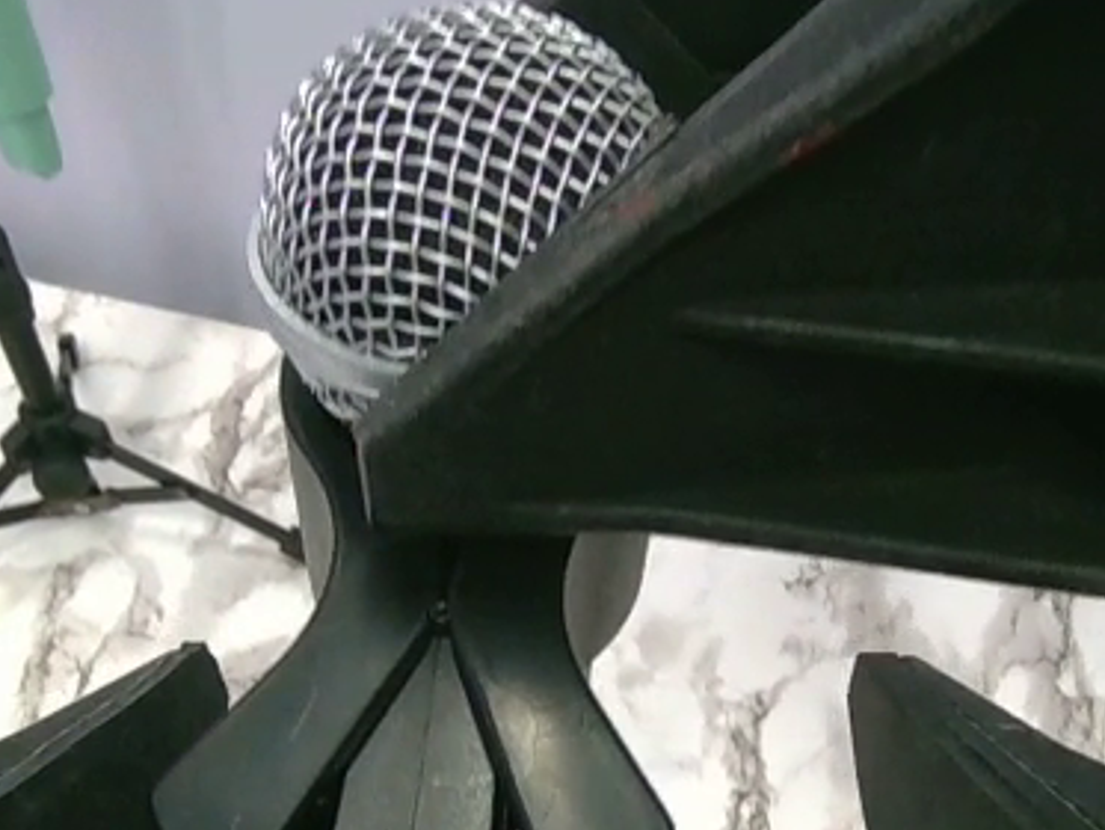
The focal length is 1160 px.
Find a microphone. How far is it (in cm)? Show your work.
Position in the image: (460, 128)
Endpoints: (267, 308), (574, 25)
Size in pixels = √((574 - 267)² + (308 - 25)²) = 418 px
True size ≈ 4.4 cm
Distance from the camera = focal length · true size / size in pixels = 1160 · 4.4 / 418 = 12.2 cm
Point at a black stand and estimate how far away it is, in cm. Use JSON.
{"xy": [54, 440], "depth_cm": 47.8}
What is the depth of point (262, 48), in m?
0.542
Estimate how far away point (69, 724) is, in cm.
11.6
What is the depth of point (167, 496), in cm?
52.2
